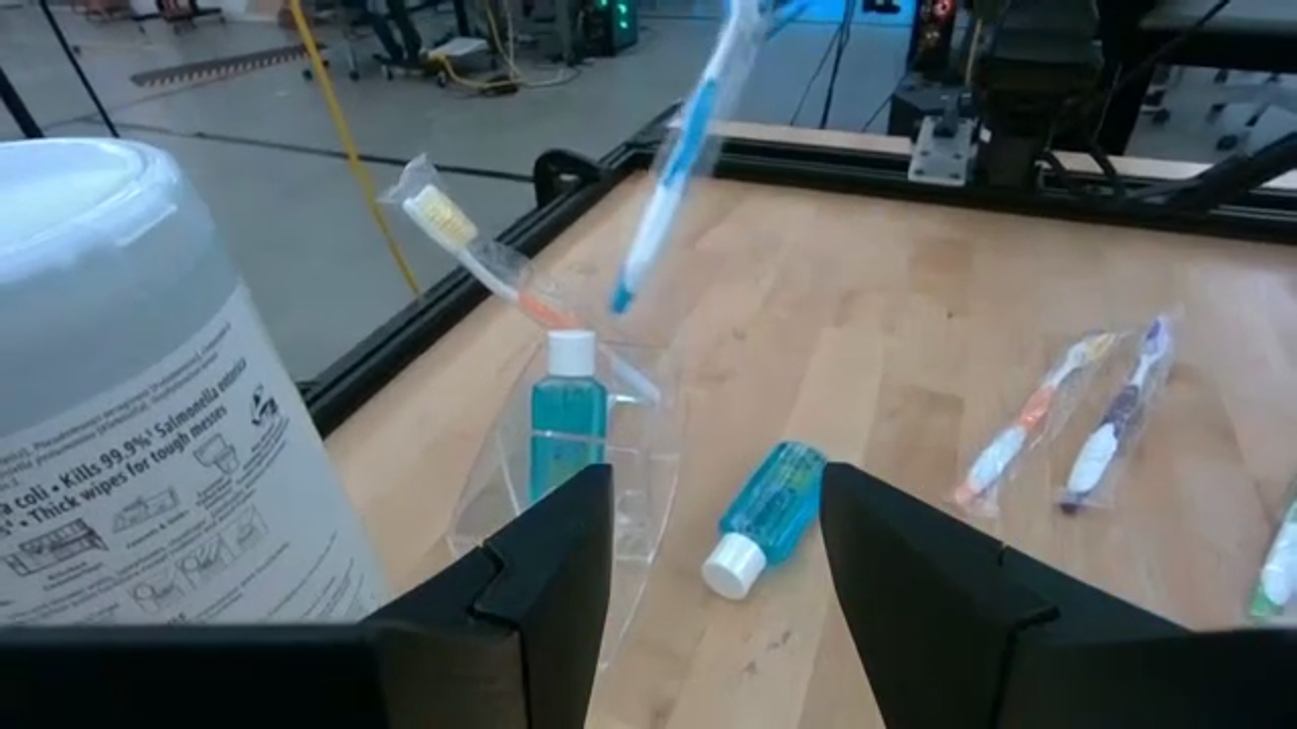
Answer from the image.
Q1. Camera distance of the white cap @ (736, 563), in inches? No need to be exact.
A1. In this image, the depth of the white cap @ (736, 563) is roughly 11 inches.

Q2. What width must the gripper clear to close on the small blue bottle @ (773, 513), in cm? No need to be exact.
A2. Measured across, the small blue bottle @ (773, 513) comes to 3 centimetres.

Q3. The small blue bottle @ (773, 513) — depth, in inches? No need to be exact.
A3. The distance between the lens and the small blue bottle @ (773, 513) is 12 inches.

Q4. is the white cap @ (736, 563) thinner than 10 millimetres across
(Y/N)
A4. N

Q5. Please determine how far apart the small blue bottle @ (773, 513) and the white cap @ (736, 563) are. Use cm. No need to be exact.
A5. Between the small blue bottle @ (773, 513) and the white cap @ (736, 563), the distance is 3 centimetres.

